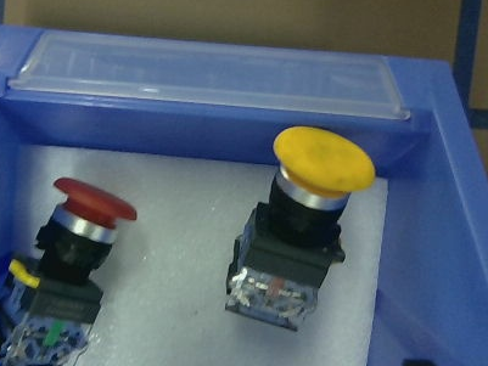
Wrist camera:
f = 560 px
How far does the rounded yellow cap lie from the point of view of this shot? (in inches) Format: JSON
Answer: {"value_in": 7.9}
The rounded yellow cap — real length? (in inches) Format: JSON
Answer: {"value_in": 1.5}
